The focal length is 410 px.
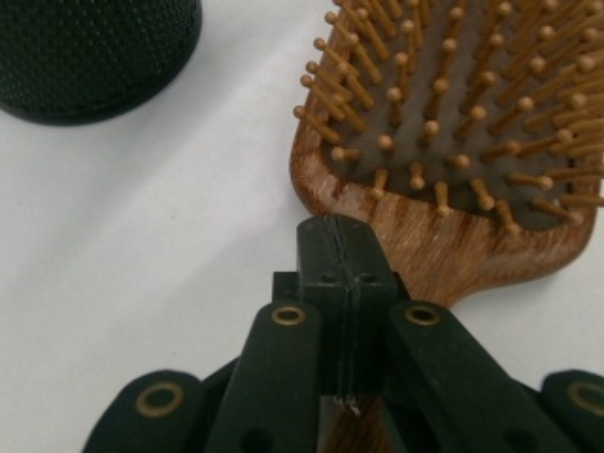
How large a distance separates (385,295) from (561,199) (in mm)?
62

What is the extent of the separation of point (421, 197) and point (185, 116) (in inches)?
3.15

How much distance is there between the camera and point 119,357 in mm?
107

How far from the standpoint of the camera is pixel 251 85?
0.450 ft

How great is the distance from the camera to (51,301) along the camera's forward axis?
112 mm

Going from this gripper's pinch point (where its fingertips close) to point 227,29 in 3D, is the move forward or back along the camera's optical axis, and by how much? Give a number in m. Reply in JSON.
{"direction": "forward", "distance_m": 0.032}

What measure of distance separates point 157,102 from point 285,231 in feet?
0.205

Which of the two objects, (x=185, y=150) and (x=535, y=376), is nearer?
(x=535, y=376)

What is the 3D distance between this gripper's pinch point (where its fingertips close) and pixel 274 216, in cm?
1.9

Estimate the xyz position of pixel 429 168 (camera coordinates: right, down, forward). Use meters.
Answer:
(0.030, -0.014, 0.098)

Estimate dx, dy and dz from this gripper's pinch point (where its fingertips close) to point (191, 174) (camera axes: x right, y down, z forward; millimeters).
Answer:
(-40, -24, 12)

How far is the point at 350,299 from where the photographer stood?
6.8 centimetres

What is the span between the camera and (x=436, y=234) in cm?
9.8

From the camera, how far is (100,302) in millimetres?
112

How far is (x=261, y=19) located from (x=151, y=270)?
9.7 centimetres

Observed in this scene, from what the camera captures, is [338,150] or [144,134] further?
[144,134]

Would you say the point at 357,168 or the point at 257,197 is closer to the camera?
the point at 357,168

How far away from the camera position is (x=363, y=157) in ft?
0.323

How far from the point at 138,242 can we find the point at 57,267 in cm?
2.4

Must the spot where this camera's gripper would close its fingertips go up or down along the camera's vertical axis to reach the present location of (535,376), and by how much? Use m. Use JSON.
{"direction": "down", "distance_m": 0.031}

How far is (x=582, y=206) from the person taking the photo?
100 millimetres

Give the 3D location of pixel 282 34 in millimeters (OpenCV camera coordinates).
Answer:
(-7, -68, 145)

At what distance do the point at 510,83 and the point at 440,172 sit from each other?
1.26 inches

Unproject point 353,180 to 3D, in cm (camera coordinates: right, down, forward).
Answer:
(1.2, -1.1, 9.9)

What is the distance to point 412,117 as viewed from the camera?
0.099 m
